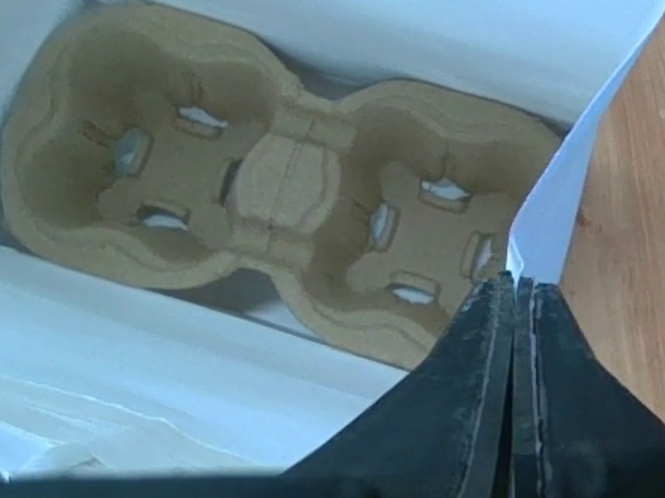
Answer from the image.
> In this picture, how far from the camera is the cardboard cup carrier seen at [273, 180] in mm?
Around 364mm.
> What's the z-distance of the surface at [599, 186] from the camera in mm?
Around 420mm.
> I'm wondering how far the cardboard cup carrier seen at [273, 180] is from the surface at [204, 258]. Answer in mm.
Around 39mm.
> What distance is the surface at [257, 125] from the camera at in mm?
Around 385mm.
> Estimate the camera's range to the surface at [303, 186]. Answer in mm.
Around 362mm.
